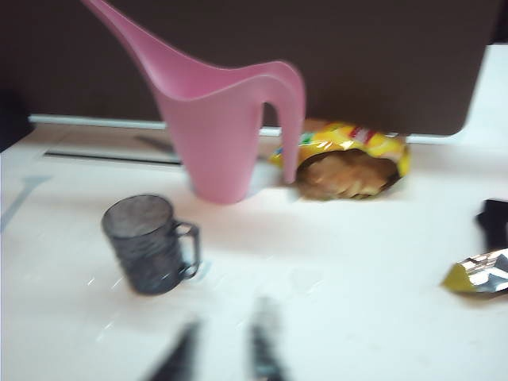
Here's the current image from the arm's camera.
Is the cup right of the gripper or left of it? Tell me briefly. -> Left.
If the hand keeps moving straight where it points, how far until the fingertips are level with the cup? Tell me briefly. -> 25.7cm more.
